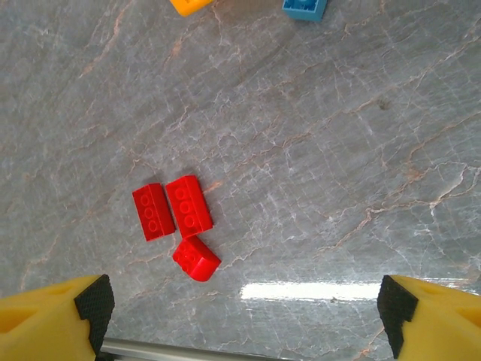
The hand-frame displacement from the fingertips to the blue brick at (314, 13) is 6.0 cm right, 9.0 cm up and 21.6 cm forward.
